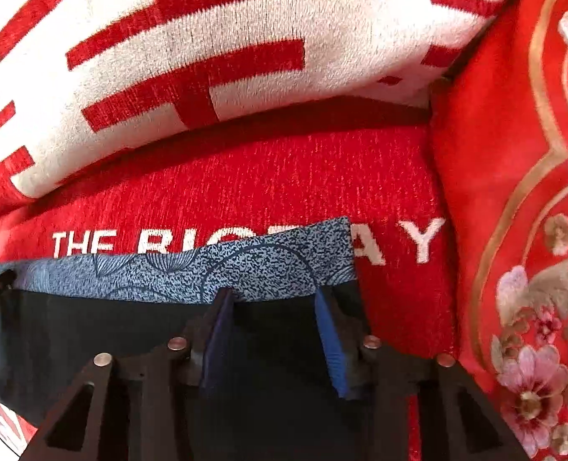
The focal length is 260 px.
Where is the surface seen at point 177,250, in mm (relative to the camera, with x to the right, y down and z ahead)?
(-62, 12, 138)

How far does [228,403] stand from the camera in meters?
0.104

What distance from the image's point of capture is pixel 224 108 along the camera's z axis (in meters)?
0.120

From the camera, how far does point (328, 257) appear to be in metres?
0.124

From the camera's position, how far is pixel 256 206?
0.143 meters

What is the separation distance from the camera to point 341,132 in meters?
0.149

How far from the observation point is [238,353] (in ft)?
0.377

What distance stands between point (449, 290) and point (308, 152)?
0.118 meters

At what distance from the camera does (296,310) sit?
0.122 meters

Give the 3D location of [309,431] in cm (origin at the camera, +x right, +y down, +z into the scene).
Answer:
(1.3, 9.7, 9.6)

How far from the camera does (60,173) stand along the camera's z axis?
12.8cm

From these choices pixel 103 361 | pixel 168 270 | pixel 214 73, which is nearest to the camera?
pixel 103 361

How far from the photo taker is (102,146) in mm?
121

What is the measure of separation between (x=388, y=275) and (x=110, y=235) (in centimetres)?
17.6

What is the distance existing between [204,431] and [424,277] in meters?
0.145

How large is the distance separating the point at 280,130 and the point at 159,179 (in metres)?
0.084

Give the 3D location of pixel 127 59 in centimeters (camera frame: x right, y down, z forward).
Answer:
(-6.5, -7.2, 7.4)

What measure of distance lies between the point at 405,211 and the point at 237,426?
147 mm

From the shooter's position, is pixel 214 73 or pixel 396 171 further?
pixel 396 171

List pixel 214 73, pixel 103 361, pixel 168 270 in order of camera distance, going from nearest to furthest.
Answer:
pixel 103 361
pixel 214 73
pixel 168 270

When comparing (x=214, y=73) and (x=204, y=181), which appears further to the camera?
(x=204, y=181)

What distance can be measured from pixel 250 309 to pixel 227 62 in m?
0.117
